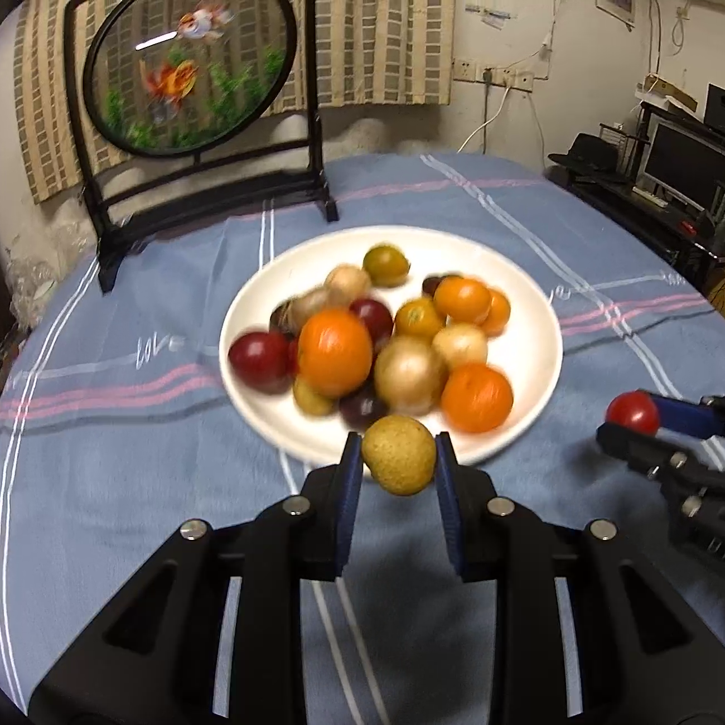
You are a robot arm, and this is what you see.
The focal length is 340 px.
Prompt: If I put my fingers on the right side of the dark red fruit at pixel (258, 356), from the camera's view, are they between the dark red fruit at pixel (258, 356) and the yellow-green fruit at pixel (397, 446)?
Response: Yes

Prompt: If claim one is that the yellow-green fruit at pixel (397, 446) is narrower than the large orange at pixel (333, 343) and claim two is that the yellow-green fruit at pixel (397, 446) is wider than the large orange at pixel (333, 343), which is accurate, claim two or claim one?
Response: Claim one

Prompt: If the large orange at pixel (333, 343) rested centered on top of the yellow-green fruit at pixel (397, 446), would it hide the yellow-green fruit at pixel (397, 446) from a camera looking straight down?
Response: Yes

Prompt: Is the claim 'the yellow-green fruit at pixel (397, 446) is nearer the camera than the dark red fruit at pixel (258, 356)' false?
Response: No

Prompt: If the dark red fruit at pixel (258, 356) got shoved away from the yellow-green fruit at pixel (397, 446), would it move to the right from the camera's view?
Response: No

